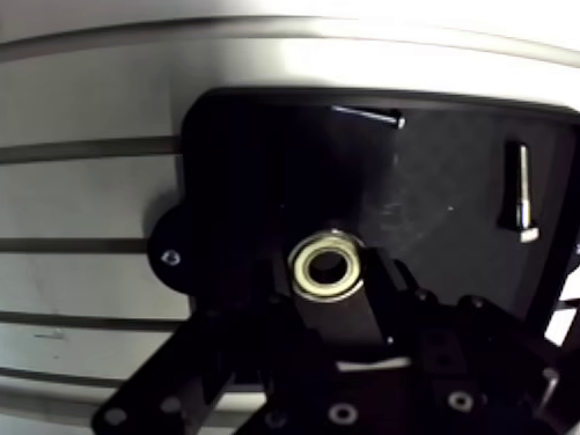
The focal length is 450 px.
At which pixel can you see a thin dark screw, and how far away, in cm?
(369, 113), 18.0 cm

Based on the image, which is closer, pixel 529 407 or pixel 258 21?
pixel 529 407

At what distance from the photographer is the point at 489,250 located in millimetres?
218

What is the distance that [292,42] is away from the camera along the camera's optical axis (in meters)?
0.17

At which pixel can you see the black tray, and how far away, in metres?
(248, 150), 0.185 metres

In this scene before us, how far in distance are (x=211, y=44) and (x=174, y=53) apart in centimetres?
1.6

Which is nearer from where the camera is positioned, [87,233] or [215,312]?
[215,312]

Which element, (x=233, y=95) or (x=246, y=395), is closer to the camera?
(x=233, y=95)

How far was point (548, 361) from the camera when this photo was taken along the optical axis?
0.340 feet

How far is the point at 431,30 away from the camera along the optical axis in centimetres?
17.4

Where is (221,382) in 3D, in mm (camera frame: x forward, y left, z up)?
(127, 20, -50)

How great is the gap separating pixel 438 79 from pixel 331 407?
5.87 inches

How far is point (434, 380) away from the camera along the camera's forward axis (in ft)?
0.30

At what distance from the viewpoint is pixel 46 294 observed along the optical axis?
0.21 m

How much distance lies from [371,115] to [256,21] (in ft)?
0.20

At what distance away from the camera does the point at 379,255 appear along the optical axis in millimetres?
170

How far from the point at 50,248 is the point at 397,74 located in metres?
0.19

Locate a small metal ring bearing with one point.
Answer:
[329, 265]

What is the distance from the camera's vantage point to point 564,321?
0.25 metres

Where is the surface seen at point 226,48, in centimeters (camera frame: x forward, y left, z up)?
(16.9, 2.5, 6.9)
